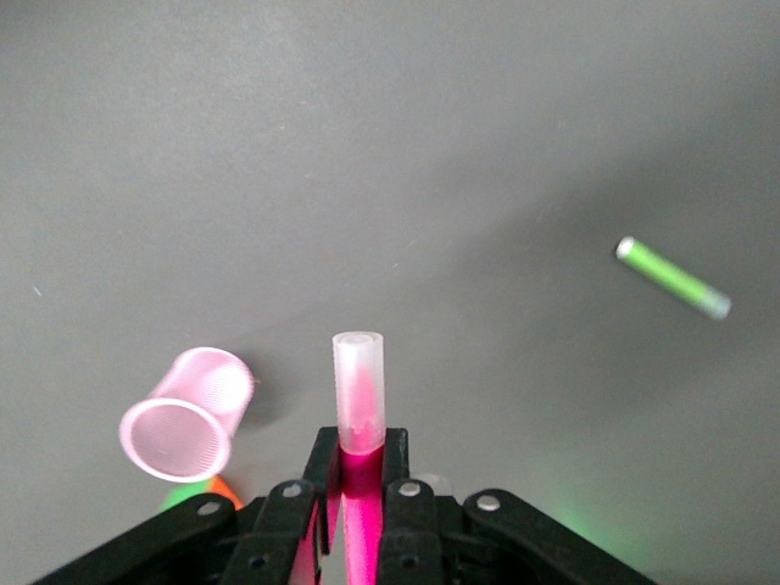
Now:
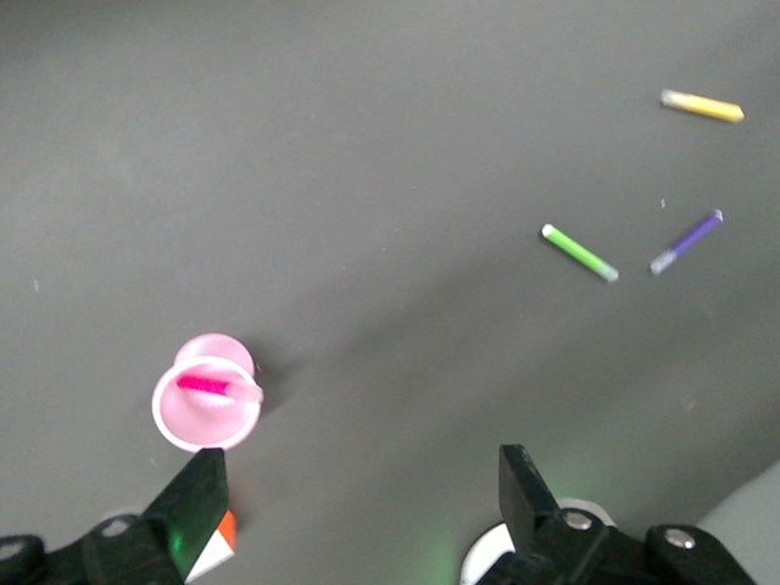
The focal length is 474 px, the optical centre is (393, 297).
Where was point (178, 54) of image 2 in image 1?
[139, 34]
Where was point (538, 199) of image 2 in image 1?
[617, 206]
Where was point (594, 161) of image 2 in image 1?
[720, 152]
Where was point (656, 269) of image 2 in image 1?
out of view
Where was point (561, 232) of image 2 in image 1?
[647, 248]
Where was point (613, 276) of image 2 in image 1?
[721, 311]
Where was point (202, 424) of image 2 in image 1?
[188, 442]
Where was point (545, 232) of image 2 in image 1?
[622, 250]
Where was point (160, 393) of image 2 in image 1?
[128, 424]
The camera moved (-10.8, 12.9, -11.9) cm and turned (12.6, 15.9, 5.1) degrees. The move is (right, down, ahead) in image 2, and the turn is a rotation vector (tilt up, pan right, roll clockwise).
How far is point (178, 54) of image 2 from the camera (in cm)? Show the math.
Match in image 1: (139, 34)
Lens distortion: small
Corrected for the turn = (139, 34) rotated by (-12.6, -15.9, -5.1) degrees = (-49, 149)
Disparity in x = -49 - 178 = -227 px
Pixels from centre = -49 - 393 = -442 px
Depth = (focal length · move right - pixels from centre · move ahead) / disparity = (474 · (-10.8) - (-442) · (-11.9)) / (-227) = (-5119.2 - 5259.8) / (-227) = -10379 / (-227) = 45.7 cm
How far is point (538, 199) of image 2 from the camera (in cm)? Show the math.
Match in image 1: (617, 206)
Lens distortion: small
Corrected for the turn = (617, 206) rotated by (-12.6, -15.9, -5.1) degrees = (465, 303)
Disparity in y = 303 - 199 = 104 px
Pixels from centre = 303 - 297 = 6 px
Depth = (focal length · move down - pixels from centre · move ahead) / disparity = (474 · 12.9 - 6 · (-11.9)) / 104 = (6114.6 - (-71.4)) / 104 = 6186 / 104 = 59.5 cm
